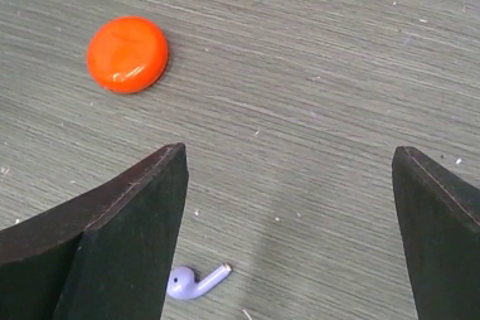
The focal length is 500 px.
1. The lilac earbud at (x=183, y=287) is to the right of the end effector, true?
no
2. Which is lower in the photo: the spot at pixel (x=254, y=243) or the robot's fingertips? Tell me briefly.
The spot at pixel (x=254, y=243) is lower in the photo.
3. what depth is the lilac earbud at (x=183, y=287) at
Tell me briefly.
The camera is 24.4 cm from the lilac earbud at (x=183, y=287).
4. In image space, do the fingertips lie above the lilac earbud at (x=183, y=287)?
Yes.
